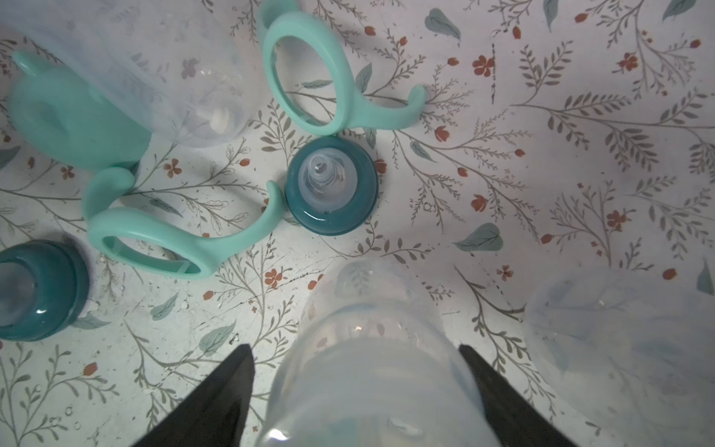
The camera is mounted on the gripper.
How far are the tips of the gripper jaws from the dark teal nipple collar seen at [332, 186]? about 9.9 centimetres
